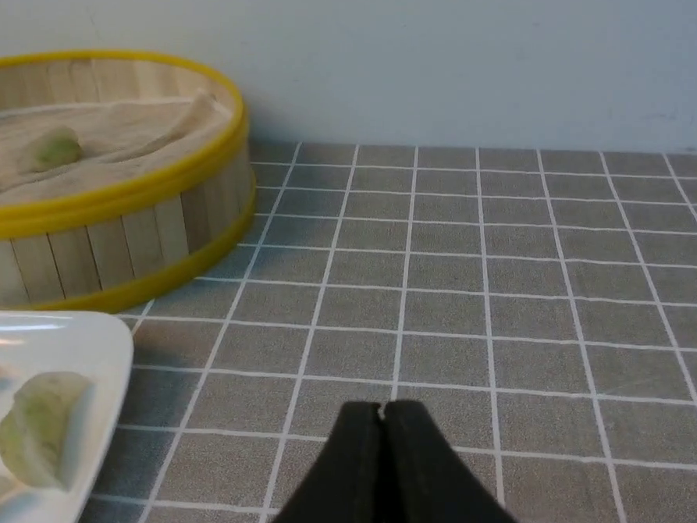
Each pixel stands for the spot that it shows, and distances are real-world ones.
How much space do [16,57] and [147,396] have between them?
306 mm

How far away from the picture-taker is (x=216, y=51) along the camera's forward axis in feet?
1.750

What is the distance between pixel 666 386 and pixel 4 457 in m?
0.301

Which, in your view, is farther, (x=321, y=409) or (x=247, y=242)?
(x=247, y=242)

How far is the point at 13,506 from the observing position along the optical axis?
281 mm

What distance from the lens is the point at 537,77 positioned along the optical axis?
0.521m

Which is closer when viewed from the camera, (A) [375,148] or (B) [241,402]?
(B) [241,402]

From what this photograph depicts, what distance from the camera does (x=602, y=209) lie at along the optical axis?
479 millimetres

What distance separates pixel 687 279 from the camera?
0.413 m

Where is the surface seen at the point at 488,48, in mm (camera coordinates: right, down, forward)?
(101, -153, 512)

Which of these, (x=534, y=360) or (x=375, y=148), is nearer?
(x=534, y=360)

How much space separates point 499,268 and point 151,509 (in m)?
0.239

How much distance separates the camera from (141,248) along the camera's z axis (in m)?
0.386

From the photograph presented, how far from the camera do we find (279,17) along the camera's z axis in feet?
1.685

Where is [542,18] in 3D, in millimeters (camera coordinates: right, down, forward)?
(135, -169, 496)

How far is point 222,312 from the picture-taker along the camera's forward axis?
39.5cm

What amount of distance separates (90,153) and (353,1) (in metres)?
0.210

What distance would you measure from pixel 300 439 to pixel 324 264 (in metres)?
0.138

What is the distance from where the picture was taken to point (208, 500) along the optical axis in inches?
11.55

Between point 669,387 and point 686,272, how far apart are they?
104 millimetres

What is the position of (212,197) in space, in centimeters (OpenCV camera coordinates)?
(-7.8, -3.7, 40.8)
